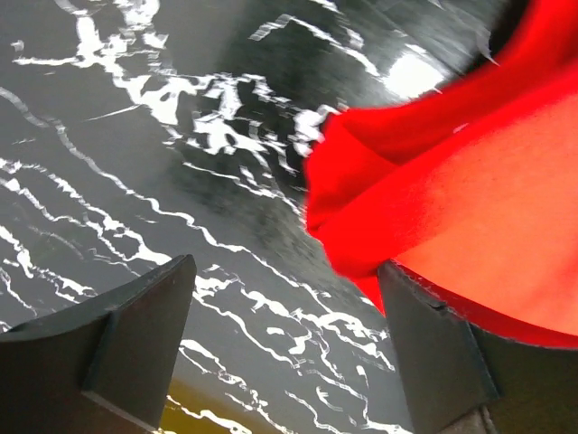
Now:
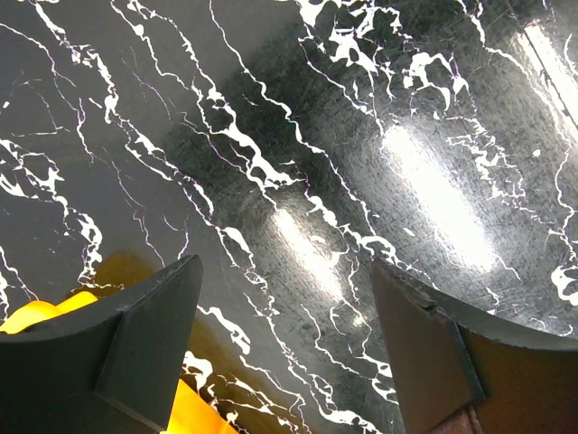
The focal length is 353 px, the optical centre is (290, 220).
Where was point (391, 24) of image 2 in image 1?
[258, 92]
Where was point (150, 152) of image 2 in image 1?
[80, 292]
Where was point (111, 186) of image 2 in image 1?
hidden
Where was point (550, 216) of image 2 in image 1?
hidden
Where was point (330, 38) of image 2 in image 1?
[198, 130]
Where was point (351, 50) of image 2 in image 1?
[227, 135]
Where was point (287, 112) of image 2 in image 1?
[189, 220]
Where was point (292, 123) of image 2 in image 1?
[198, 229]
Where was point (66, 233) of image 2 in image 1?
hidden
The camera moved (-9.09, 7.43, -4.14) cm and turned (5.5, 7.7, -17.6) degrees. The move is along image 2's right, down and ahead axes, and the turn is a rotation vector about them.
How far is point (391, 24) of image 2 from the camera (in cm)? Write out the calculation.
Match in image 1: (258, 92)
Lens distortion: small
Corrected for the turn = (258, 92) rotated by (-5.5, -7.7, 17.6) degrees = (247, 117)
Disparity in x = 247 - 391 = -144 px
Pixels from centre = 247 - 290 = -43 px
Depth = (focal length * move right - pixels from centre * move ahead) / disparity = (353 * (-9.09) - (-43) * (-4.14)) / (-144) = (-3208.77 - 178.02) / (-144) = -3386.79 / (-144) = 23.5 cm
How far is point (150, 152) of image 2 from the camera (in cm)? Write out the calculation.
Match in image 1: (80, 292)
Lens distortion: small
Corrected for the turn = (80, 292) rotated by (-5.5, -7.7, 17.6) degrees = (-13, 253)
Disparity in x = -13 - 150 = -163 px
Pixels from centre = -13 - 290 = -303 px
Depth = (focal length * move right - pixels from centre * move ahead) / disparity = (353 * (-9.09) - (-303) * (-4.14)) / (-163) = (-3208.77 - 1254.42) / (-163) = -4463.19 / (-163) = 27.4 cm
